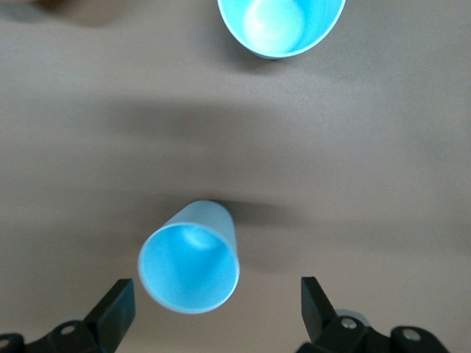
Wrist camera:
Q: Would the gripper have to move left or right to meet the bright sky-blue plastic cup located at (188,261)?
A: left
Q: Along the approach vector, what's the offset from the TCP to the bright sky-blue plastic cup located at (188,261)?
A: 11.0 centimeters
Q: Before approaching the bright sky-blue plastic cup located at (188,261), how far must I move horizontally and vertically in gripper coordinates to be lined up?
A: left 3.6 centimeters; down 3.5 centimeters
